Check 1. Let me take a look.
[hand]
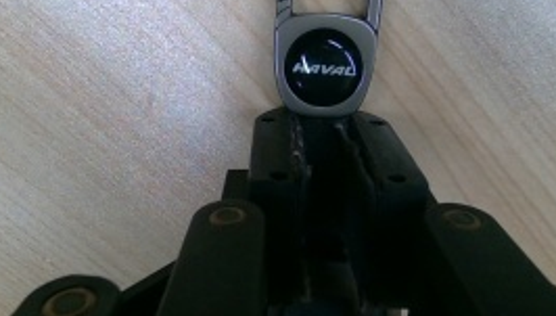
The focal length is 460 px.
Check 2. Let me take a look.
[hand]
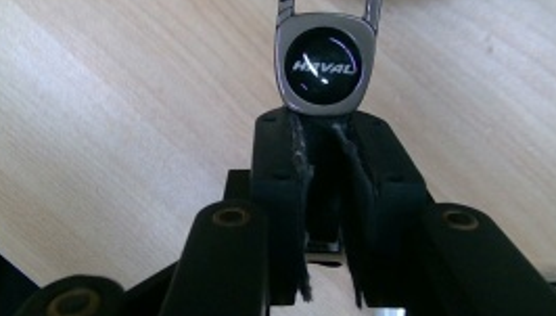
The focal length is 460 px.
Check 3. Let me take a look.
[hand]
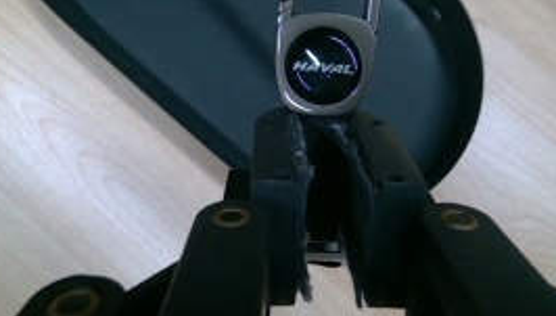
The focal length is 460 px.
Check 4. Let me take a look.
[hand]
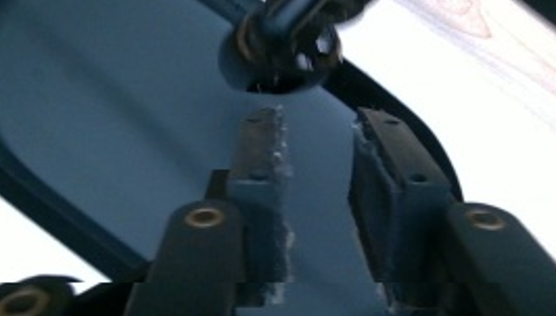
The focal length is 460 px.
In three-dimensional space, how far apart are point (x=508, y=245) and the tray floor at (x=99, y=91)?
approximately 232 millimeters
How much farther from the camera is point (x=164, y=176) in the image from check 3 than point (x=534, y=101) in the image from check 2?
73 millimeters
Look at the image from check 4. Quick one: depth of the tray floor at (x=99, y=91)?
approximately 250 millimeters
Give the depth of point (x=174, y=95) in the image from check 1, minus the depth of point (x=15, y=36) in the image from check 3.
-159 millimeters
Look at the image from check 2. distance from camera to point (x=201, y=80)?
approximately 196 millimeters
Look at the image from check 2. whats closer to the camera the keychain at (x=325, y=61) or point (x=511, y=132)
the keychain at (x=325, y=61)
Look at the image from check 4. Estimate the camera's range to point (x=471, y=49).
approximately 266 millimeters
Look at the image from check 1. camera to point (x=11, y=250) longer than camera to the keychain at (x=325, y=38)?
yes
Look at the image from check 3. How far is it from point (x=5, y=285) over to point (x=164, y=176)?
approximately 110 millimeters
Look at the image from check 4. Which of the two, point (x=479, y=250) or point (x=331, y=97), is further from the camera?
point (x=331, y=97)
